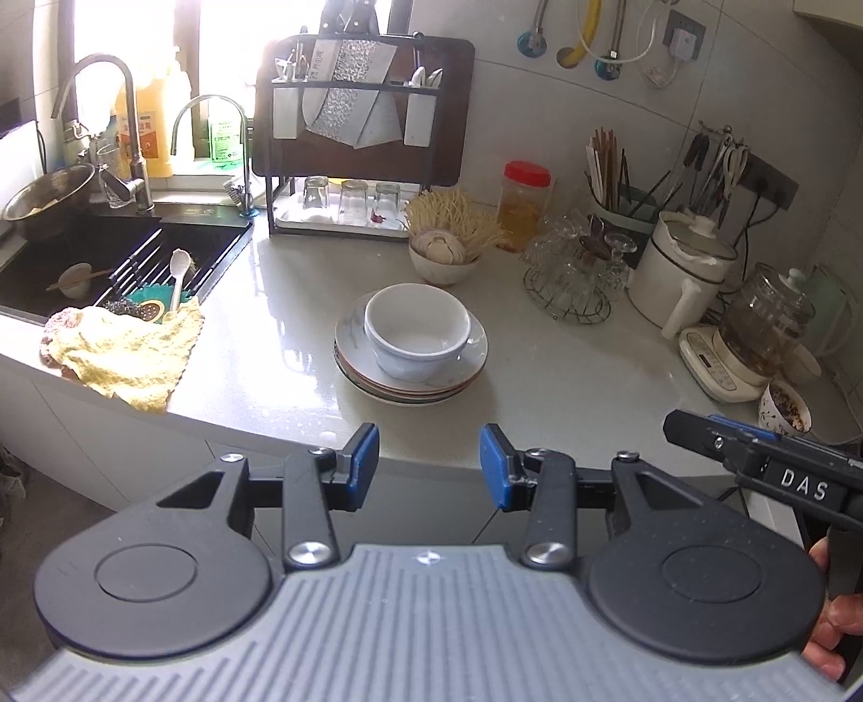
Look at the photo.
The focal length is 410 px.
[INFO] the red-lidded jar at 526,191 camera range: 72.6 centimetres
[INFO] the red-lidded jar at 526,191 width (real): 8.9 centimetres
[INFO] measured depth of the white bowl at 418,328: 51.6 centimetres
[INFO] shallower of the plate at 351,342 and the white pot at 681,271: the plate
